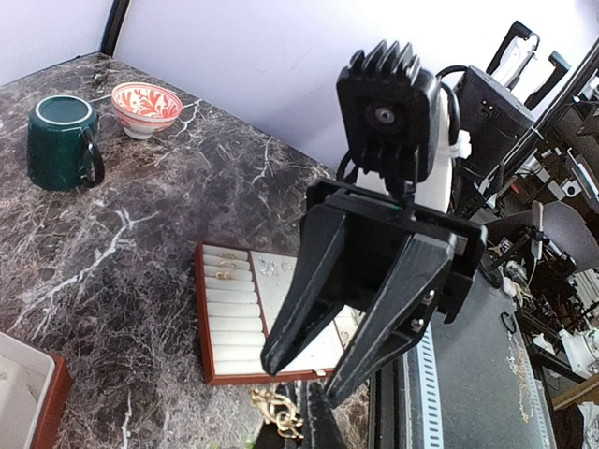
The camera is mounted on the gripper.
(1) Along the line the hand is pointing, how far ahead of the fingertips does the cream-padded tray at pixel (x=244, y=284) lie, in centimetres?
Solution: about 21.8 cm
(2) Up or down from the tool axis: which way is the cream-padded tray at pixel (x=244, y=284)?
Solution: down
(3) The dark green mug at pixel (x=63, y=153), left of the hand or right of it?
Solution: left
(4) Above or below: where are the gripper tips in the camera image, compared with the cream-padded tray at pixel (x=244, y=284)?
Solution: below
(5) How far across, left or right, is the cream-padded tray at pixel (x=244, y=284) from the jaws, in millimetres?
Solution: left: 53 mm
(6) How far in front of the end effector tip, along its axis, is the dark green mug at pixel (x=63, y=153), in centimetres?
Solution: about 22.5 cm
